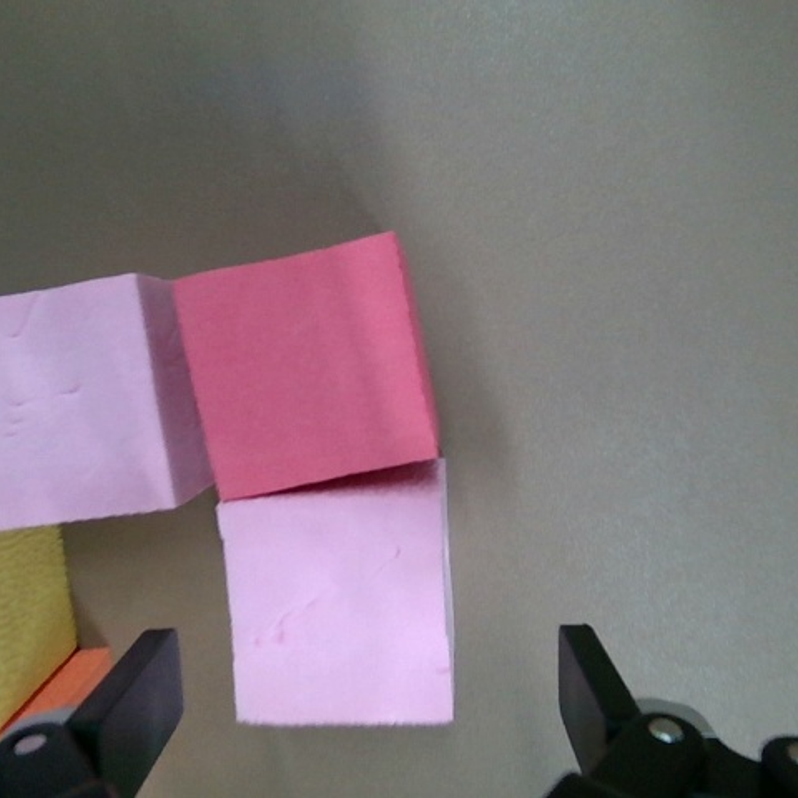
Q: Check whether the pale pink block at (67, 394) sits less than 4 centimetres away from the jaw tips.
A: no
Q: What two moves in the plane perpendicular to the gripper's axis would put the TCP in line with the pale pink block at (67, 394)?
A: 7.7 centimetres to the left, then 6.1 centimetres up
